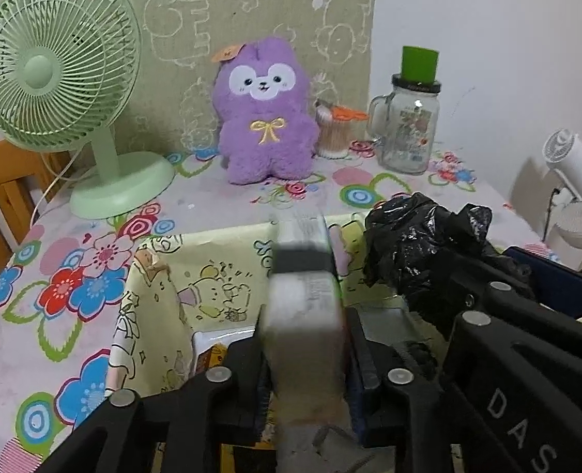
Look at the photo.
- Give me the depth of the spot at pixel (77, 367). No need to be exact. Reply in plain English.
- In this image, the depth of the spot at pixel (77, 367) is roughly 8 in.
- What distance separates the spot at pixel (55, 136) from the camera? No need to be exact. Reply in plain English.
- Relative to the camera, the spot at pixel (55, 136) sits at a depth of 11 in.
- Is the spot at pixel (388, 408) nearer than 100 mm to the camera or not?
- Yes
